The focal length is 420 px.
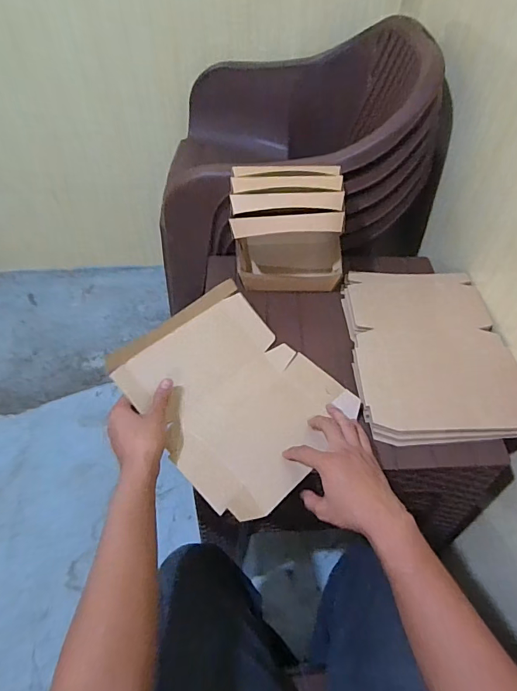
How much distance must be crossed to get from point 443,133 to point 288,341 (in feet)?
1.781

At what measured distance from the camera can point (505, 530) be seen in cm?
69.7

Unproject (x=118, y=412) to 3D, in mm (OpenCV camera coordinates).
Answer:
(-176, 86, 563)

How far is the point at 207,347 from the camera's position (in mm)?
684

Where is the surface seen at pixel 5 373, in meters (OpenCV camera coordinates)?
(-0.790, 0.089, 1.418)

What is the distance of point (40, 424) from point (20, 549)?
35.4 centimetres

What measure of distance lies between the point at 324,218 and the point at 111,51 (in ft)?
2.993

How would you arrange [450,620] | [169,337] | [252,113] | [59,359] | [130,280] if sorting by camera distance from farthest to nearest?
[130,280] > [59,359] > [252,113] > [169,337] > [450,620]

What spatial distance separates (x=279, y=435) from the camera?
0.616 metres

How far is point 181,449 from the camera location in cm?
59.0

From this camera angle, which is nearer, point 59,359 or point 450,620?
point 450,620

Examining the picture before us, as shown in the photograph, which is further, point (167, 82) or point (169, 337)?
point (167, 82)

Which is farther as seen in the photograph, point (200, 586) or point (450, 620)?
point (200, 586)

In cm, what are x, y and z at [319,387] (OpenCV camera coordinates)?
(9.8, 6.5, 64.9)

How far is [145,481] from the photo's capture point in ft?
1.667

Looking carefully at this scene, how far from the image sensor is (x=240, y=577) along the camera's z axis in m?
0.641

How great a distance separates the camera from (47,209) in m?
1.620

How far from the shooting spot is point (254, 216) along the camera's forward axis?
2.241ft

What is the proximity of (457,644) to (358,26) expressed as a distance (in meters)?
1.372

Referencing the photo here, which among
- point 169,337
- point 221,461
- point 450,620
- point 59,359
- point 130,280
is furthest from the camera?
point 130,280

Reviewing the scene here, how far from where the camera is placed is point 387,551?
428 mm

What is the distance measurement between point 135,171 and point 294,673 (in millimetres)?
1443

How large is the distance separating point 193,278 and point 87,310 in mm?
818
